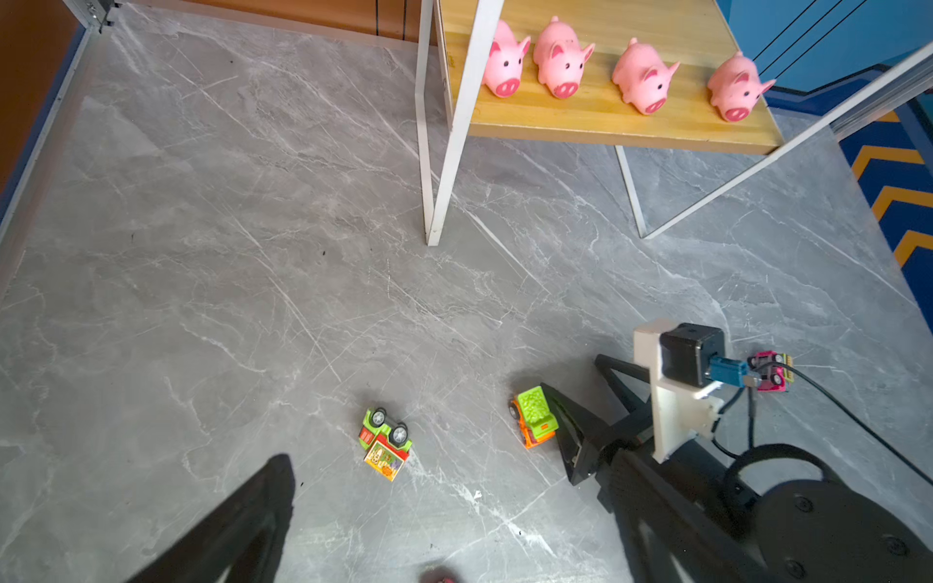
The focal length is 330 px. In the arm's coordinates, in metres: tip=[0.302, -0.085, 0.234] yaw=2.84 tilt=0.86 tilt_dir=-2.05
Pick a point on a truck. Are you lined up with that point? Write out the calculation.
Truck: pixel (536, 417)
Spot straight below the gripper: (404, 440)
Error right in the image ≈ 0.123 m
Error up in the image ≈ 0.016 m
Image right, in the arm's axes = (cos(yaw), sin(yaw)) = (cos(2.84), sin(2.84)) = (-0.955, 0.297)
Image up, in the arm's axes = (-sin(yaw), cos(yaw)) = (-0.297, -0.955)
Move = error right · image right + error up · image up = 0.123 · (-0.955, 0.297) + 0.016 · (-0.297, -0.955) = (-0.122, 0.021) m
Target = tip + move = (0.302, -0.085) + (-0.122, 0.021) = (0.180, -0.064) m
Length of the move = √((-0.122)² + 0.021²) = 0.124 m
Lined up (within 0.02 m)? 0.124 ≥ 0.02, so no
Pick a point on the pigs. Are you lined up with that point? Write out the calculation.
Pigs: pixel (563, 63)
Spot straight below the gripper: (404, 440)
Error right in the image ≈ 0.085 m
Error up in the image ≈ 0.223 m
Image right, in the arm's axes = (cos(yaw), sin(yaw)) = (cos(2.84), sin(2.84)) = (-0.955, 0.297)
Image up, in the arm's axes = (-sin(yaw), cos(yaw)) = (-0.297, -0.955)
Move = error right · image right + error up · image up = 0.085 · (-0.955, 0.297) + 0.223 · (-0.297, -0.955) = (-0.147, -0.188) m
Target = tip + move = (0.302, -0.085) + (-0.147, -0.188) = (0.155, -0.273) m
Length of the move = √((-0.147)² + (-0.188)²) = 0.239 m
Lined up (within 0.02 m)? 0.239 ≥ 0.02, so no
